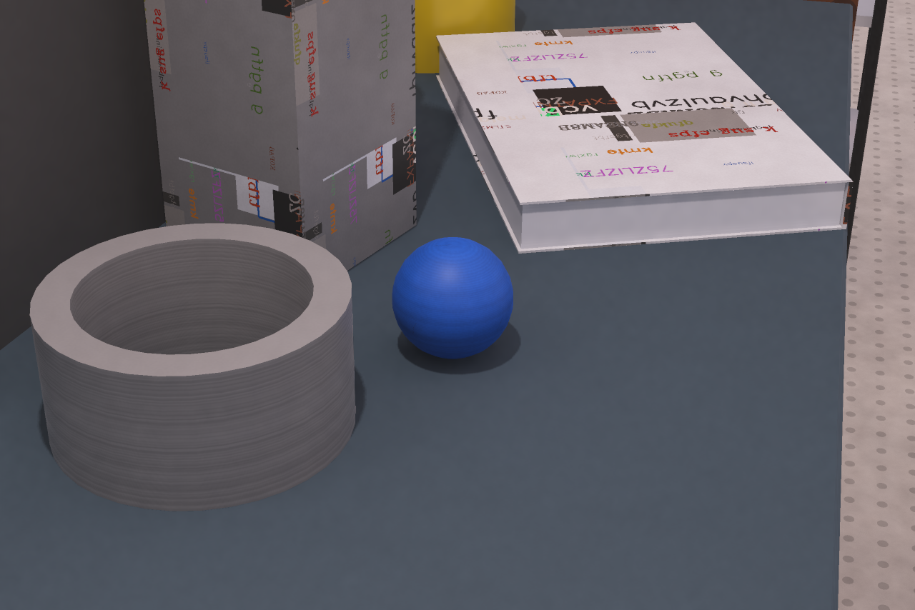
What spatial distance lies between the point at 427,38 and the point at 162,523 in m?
0.394

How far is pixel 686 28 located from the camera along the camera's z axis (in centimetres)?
77.4

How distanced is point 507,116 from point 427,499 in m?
0.259

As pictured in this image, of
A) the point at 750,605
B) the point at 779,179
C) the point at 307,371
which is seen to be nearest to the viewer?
the point at 750,605

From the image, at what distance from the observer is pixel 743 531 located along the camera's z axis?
43.7 centimetres

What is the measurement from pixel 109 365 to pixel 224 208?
0.484 ft

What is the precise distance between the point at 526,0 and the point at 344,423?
479mm

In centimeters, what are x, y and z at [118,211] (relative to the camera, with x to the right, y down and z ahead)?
(-13.4, -3.7, 58.2)

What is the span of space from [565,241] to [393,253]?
0.070 metres

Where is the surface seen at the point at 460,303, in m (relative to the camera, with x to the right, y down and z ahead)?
(0.001, -0.001, 0.496)

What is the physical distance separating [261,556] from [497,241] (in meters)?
0.217

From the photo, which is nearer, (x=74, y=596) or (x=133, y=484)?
(x=74, y=596)

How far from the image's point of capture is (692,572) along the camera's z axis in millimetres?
421

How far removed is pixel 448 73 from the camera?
739 millimetres

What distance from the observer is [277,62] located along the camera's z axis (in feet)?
1.696

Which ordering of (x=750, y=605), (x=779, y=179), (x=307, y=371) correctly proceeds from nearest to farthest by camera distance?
(x=750, y=605) → (x=307, y=371) → (x=779, y=179)

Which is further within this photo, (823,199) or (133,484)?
(823,199)

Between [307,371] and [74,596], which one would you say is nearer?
[74,596]

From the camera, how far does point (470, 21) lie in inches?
30.28

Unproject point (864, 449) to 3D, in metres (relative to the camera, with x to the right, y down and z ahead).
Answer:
(0.510, 0.181, 1.839)

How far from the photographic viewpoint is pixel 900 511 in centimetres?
172.9

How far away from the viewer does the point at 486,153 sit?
65.5 centimetres

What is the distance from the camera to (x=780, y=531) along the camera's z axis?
43.8 centimetres
